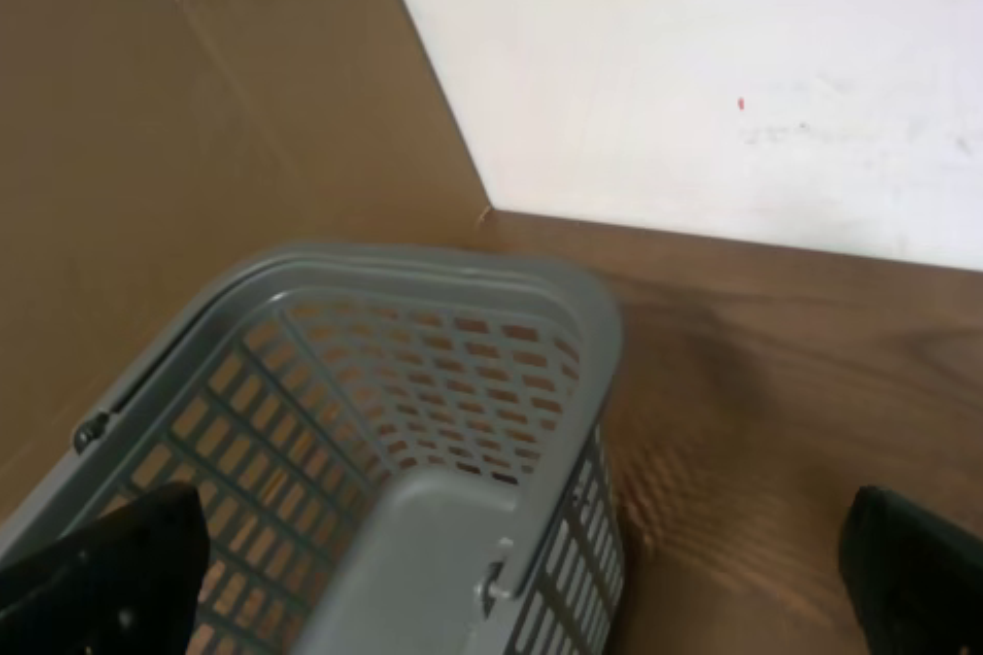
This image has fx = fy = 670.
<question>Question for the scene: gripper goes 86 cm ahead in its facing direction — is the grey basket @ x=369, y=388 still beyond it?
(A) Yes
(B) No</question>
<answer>(B)</answer>
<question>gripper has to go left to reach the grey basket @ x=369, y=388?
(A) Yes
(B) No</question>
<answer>(A)</answer>
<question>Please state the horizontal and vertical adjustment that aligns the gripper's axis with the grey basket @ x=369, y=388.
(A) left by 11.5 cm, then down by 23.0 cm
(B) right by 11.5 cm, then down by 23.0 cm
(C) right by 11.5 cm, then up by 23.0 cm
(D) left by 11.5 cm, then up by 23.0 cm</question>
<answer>(A)</answer>
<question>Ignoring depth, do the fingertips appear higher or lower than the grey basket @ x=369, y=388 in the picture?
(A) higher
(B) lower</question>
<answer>(B)</answer>
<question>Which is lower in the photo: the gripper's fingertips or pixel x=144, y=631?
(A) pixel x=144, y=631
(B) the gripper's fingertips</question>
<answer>(A)</answer>
